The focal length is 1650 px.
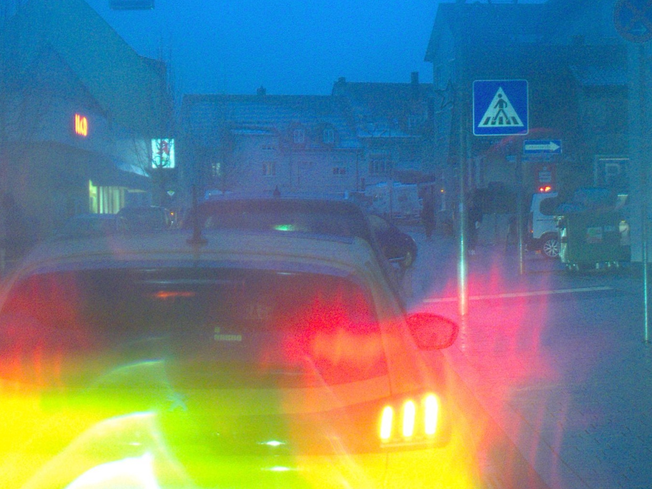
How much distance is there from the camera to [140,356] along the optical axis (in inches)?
176

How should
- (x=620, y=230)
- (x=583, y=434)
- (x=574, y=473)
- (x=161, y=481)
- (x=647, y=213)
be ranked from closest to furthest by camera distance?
(x=161, y=481) < (x=574, y=473) < (x=583, y=434) < (x=647, y=213) < (x=620, y=230)

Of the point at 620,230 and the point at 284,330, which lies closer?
the point at 284,330

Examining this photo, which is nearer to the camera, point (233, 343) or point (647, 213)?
point (233, 343)

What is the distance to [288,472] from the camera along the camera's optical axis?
13.8ft

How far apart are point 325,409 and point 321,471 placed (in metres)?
0.17

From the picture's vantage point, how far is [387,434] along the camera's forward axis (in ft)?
14.4

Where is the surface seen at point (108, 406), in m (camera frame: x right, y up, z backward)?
(-0.57, -0.42, -4.31)

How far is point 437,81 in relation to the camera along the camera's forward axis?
73.3 feet

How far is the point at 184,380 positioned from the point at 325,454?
0.42 m

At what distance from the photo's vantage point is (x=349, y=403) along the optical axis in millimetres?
4339

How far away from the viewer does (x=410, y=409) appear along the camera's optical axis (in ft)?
14.6

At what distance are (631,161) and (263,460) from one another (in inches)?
1223

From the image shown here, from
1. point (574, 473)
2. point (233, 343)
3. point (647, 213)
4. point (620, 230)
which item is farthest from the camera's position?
point (620, 230)

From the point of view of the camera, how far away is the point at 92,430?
14.0 feet

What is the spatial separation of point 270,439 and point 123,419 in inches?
15.2

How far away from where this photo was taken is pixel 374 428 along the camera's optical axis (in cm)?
437

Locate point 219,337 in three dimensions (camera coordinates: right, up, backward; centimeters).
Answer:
(-30, -26, -470)

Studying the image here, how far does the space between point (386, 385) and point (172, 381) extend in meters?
0.57

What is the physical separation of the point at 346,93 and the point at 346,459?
18.1 m

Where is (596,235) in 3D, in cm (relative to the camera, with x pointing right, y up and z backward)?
(544, 18, -3319)

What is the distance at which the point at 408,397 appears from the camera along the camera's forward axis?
4.49m

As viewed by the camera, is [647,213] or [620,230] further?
[620,230]
